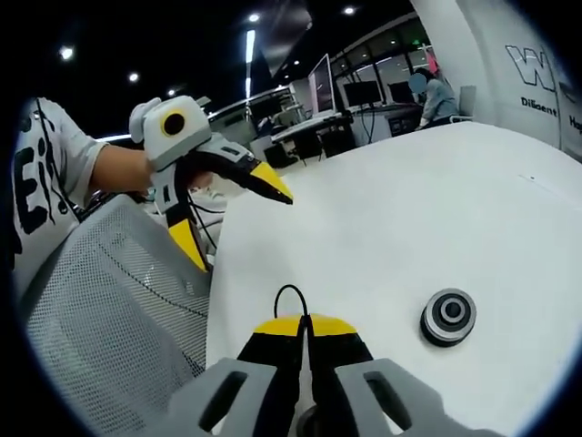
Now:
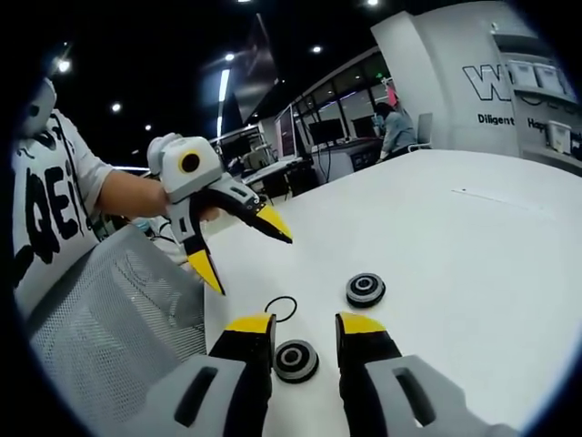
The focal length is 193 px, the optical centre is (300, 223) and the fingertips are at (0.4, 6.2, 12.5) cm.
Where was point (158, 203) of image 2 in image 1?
[146, 173]
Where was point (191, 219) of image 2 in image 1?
[175, 187]
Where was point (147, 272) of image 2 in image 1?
[136, 250]
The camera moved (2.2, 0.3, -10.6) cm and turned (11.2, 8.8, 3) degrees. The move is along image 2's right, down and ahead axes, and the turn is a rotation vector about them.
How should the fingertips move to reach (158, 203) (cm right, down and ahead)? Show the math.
Match in image 1: (146, 173)
Lens distortion: too large to triangulate
Estimated depth ≈ 22.9 cm
Right of the camera ≈ -21.0 cm
Down from the camera ≈ -3.0 cm
From the fingertips = (right, down, depth) - fingertips = (-21.0, -3.0, 22.9) - (0.4, 6.2, 12.5) = (-21.4, -9.2, 10.4) cm
Between the fingers? no
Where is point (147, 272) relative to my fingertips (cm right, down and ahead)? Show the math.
Match in image 1: (136, 250)
Lens distortion: too large to triangulate
Estimated depth ≈ 22.4 cm
Right of the camera ≈ -23.9 cm
Down from the camera ≈ 7.7 cm
From the fingertips = (right, down, depth) - fingertips = (-23.9, 7.7, 22.4) - (0.4, 6.2, 12.5) = (-24.3, 1.5, 9.9) cm
Between the fingers? no
